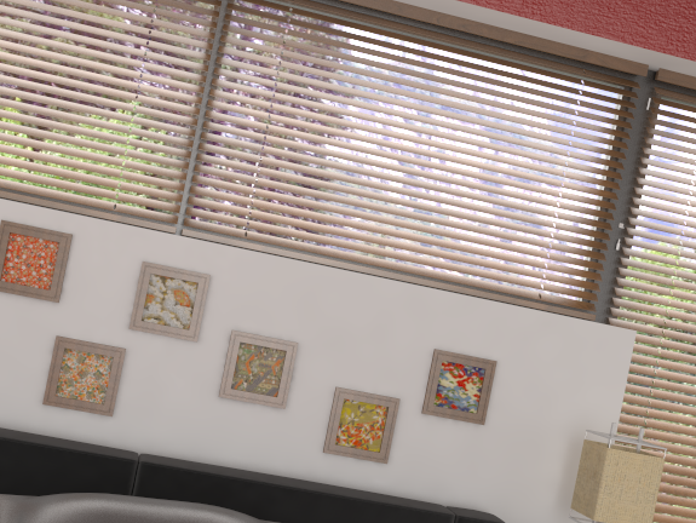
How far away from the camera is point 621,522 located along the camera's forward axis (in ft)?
9.98

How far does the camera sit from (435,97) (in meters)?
3.58

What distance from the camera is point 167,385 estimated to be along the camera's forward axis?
311 cm

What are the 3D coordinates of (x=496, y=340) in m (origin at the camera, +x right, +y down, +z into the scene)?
(0.46, 0.24, 3.30)

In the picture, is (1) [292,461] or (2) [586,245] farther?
(2) [586,245]

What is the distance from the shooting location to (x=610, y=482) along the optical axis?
3038 mm

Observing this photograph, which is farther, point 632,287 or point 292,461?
point 632,287

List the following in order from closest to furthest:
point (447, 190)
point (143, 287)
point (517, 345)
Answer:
point (143, 287) → point (517, 345) → point (447, 190)

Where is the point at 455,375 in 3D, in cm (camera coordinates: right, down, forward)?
(33, 35, 327)

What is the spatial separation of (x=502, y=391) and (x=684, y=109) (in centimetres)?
121

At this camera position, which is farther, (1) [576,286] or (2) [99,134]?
(1) [576,286]

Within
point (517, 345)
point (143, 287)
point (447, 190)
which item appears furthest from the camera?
point (447, 190)

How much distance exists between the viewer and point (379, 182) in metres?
3.59

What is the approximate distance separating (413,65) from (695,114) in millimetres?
1021

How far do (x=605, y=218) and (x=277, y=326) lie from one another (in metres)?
1.23

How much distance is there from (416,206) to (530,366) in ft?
2.13

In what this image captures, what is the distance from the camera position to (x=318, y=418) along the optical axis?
319 centimetres

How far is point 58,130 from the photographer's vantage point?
3.40 meters

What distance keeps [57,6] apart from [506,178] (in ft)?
5.14

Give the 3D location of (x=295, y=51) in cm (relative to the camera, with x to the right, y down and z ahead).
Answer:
(-17, -69, 355)

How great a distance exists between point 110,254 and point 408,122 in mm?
1118

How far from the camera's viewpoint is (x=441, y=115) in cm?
356

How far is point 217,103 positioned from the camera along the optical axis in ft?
11.3
